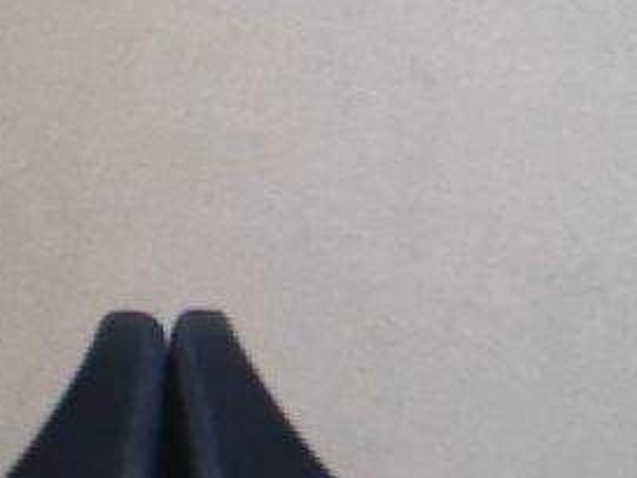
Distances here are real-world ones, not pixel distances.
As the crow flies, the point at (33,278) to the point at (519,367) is 125mm.
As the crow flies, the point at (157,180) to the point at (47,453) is 231mm.
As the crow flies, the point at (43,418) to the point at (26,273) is 40mm.
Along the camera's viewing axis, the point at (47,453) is 90mm out.
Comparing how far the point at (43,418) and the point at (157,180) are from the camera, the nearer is the point at (43,418).
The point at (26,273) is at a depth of 294mm.
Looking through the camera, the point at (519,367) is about 308mm away.
